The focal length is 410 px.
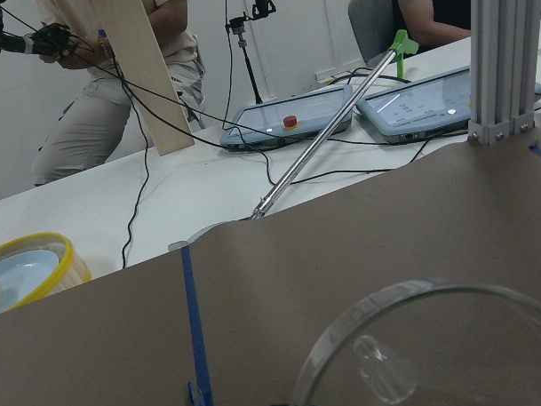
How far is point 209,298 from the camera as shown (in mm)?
391

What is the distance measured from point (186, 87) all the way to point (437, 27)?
890 millimetres

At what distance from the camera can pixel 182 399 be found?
1.000 feet

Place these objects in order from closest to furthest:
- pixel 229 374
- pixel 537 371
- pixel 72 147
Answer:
pixel 537 371 < pixel 229 374 < pixel 72 147

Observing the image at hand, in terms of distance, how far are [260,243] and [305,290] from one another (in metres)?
0.092

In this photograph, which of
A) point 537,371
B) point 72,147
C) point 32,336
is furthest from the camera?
point 72,147

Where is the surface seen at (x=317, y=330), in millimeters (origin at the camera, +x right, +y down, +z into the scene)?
(37, 101, 326)

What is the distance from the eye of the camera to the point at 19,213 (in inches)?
37.75

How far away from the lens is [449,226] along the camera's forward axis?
38.7cm

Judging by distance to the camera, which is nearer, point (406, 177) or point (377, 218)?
point (377, 218)

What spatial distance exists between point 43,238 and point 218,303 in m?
0.447

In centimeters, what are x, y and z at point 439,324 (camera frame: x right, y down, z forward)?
(12.3, 8.9, 30.1)

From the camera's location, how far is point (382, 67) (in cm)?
91.5

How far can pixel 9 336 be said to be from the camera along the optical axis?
42.1 cm

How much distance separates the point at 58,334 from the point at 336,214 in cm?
30.9

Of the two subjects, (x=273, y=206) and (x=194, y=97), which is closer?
(x=273, y=206)

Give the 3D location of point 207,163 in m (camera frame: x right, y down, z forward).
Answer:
(-0.140, -0.087, 0.915)

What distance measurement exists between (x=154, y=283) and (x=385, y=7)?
4.862 feet

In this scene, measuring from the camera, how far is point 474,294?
0.312 m

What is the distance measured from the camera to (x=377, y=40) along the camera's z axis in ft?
5.277

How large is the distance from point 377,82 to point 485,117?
582mm

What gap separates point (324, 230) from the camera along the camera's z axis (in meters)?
0.431

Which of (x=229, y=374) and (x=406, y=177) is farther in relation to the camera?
(x=406, y=177)
